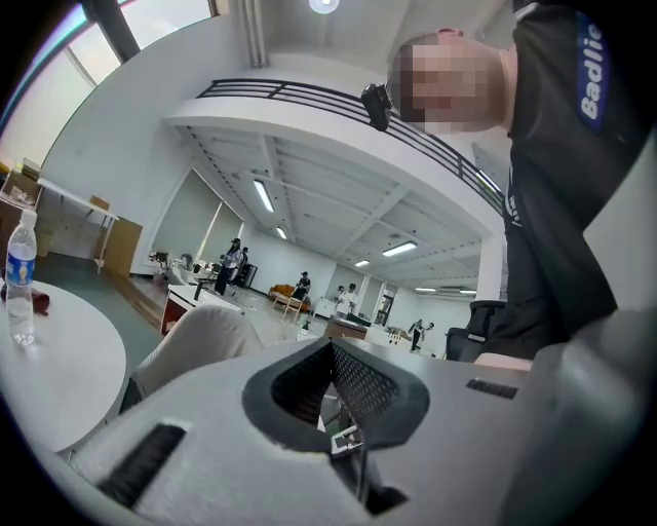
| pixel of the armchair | (200, 338) |
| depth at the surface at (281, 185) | 2.87 m |
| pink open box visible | no |
